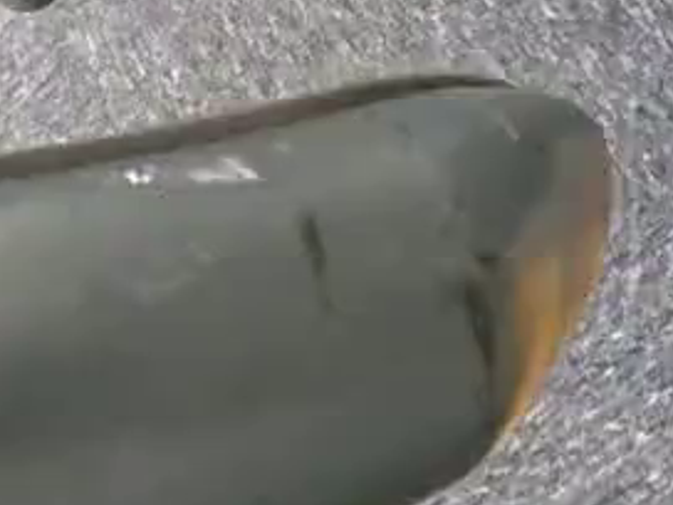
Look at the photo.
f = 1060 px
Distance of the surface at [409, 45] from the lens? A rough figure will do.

75 cm.

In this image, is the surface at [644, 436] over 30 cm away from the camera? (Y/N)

Y.

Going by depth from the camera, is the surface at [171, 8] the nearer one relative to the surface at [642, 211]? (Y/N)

N.

